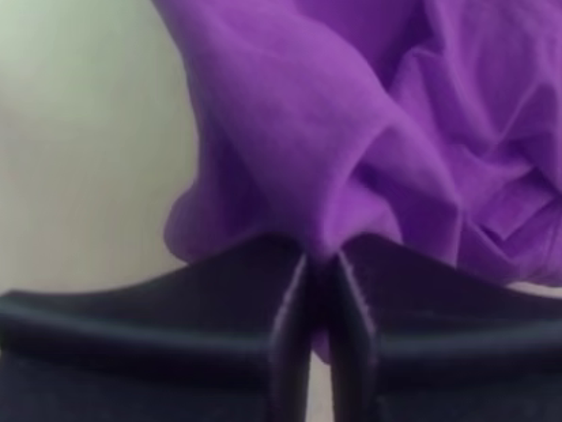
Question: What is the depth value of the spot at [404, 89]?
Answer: From where the picture was taken, the spot at [404, 89] is about 16.4 cm away.

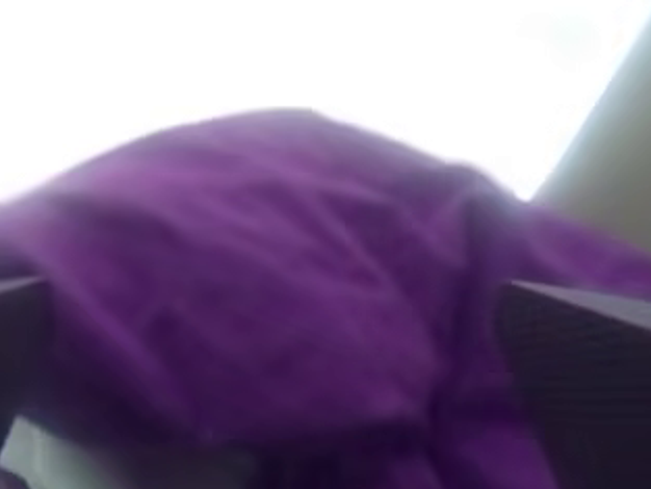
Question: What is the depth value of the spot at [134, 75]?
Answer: From where the picture was taken, the spot at [134, 75] is about 60.3 cm away.

